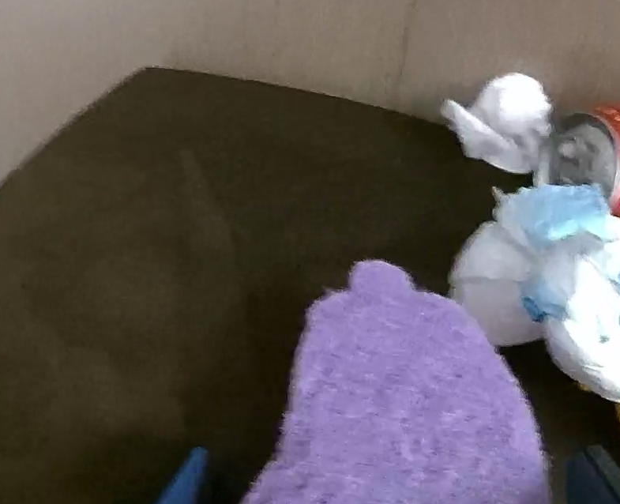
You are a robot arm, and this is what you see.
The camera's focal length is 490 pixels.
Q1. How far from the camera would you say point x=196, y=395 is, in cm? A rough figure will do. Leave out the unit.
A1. 13

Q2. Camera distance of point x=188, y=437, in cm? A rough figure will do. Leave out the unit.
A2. 12

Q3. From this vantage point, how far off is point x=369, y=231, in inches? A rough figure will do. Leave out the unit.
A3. 7

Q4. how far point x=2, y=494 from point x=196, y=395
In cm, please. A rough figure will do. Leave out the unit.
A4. 7

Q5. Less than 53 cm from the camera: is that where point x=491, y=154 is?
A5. yes

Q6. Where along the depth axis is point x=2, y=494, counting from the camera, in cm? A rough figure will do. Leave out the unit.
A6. 11

